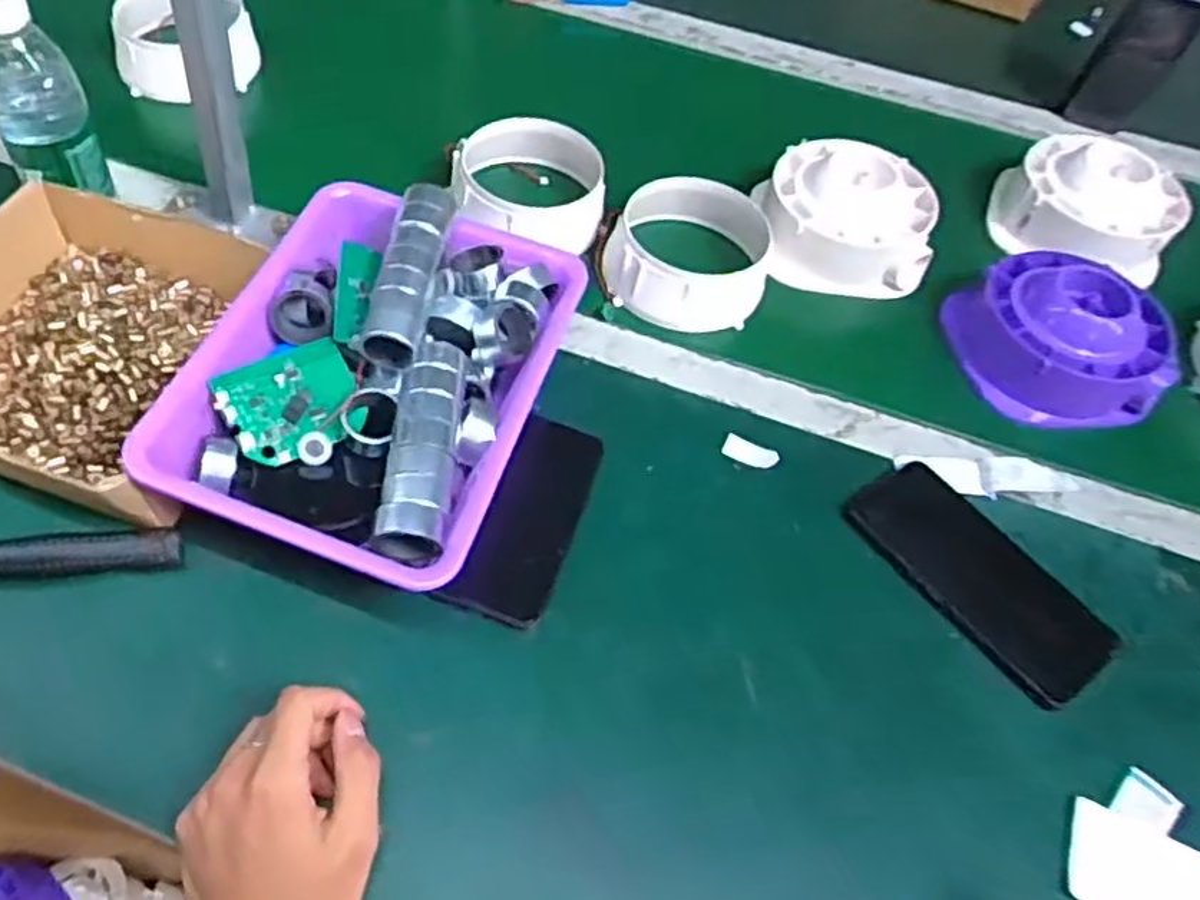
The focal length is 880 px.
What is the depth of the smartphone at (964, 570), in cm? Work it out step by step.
Edge pixels: (872, 479), (1090, 683)
Actual span across the view ≈ 18.9 cm
Span in the image = √((1090 − 872)² + (683 − 479)²) = 299 px
Distance from the camera = focal length × actual span ÷ span in the image = 880 × 18.9 ÷ 299 = 55.6 cm
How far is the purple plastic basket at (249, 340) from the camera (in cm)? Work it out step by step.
Edge pixels: (401, 198), (254, 532)
Actual span across the view ≈ 23.5 cm
Span in the image = √((401 − 254)² + (532 − 198)²) = 365 px
Distance from the camera = focal length × actual span ÷ span in the image = 880 × 23.5 ÷ 365 = 56.7 cm
